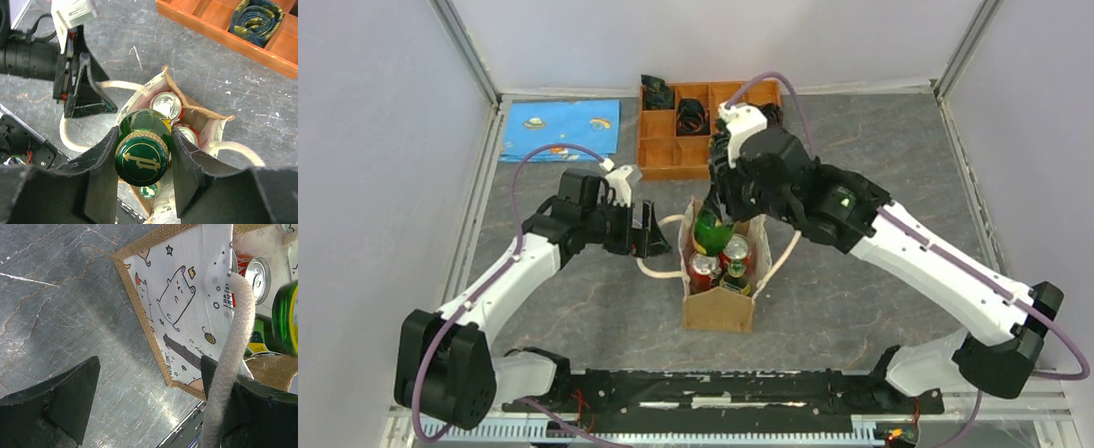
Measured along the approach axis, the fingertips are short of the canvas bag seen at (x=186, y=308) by 44 millimetres.
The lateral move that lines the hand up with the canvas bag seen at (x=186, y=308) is 34 millimetres to the right.
